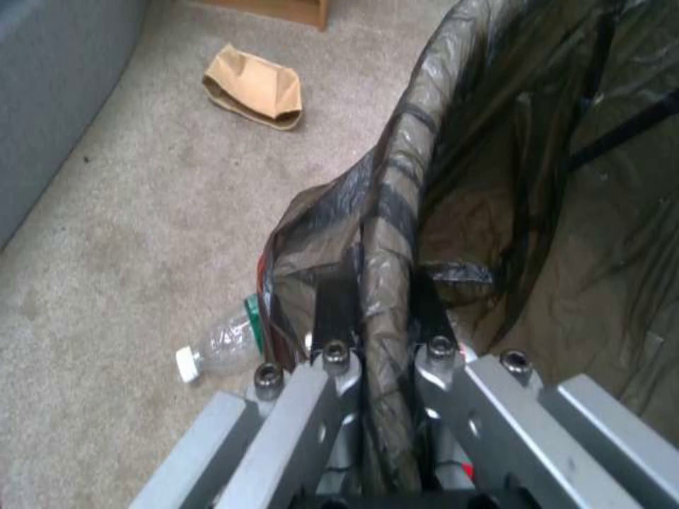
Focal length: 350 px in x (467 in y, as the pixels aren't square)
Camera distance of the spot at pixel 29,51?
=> about 19.1 inches
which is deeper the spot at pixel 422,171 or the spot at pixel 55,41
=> the spot at pixel 55,41
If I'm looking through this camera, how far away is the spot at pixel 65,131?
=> about 22.3 inches
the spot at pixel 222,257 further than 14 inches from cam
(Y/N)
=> Y
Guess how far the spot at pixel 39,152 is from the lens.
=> about 20.6 inches
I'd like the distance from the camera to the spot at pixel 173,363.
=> about 18.3 inches
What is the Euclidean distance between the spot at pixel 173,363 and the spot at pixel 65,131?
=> about 14.2 inches
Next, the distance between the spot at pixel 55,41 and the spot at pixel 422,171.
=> about 25.7 inches
